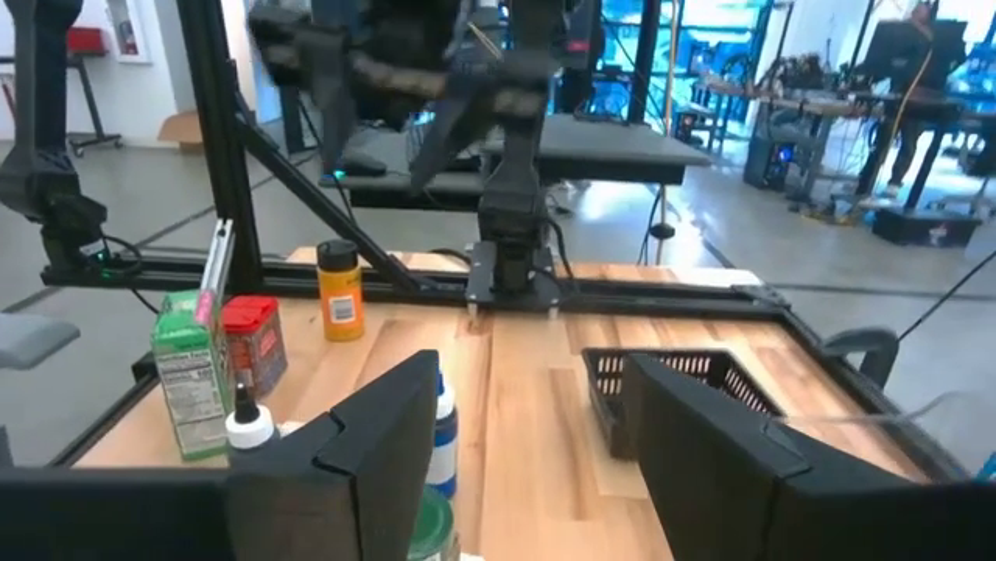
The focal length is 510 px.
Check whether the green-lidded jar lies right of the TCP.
no
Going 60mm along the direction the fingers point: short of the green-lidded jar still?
yes
